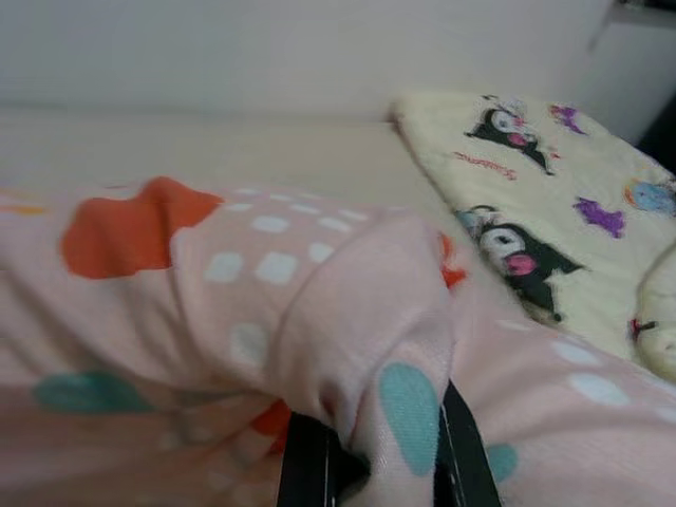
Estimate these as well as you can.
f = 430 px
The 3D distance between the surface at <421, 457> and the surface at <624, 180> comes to 1127 millimeters.
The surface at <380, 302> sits 71 millimeters from the camera.
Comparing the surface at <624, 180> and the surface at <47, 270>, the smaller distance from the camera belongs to the surface at <47, 270>.
